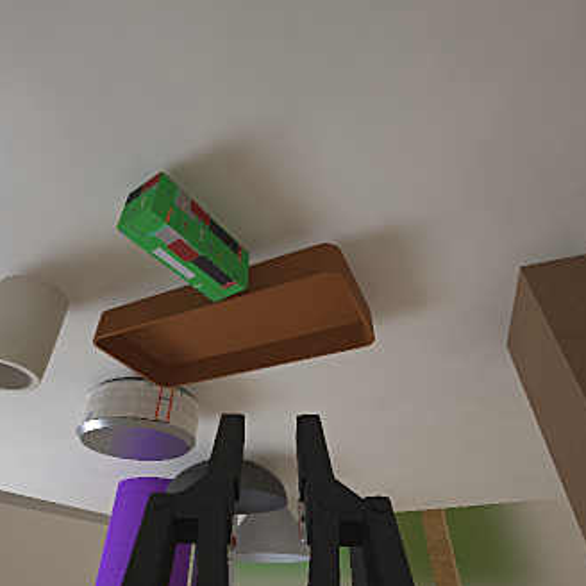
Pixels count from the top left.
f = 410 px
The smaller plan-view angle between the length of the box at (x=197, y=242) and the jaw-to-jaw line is 55 degrees.
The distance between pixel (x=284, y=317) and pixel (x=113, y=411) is 13.7 centimeters.
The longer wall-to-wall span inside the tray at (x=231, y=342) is 13.8 centimeters.
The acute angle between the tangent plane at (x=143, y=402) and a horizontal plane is 90 degrees.
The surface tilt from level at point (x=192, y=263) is 0 degrees.
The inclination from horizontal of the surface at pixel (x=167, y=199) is 90 degrees.
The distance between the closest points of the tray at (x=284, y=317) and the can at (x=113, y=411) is 2.3 centimeters.
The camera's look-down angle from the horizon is 38 degrees.
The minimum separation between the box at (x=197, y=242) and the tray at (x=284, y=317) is 0.5 centimeters.
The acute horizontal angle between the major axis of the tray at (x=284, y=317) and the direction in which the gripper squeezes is 26 degrees.
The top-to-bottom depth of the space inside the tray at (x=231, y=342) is 1.5 centimeters.
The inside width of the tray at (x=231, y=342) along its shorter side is 6.4 centimeters.
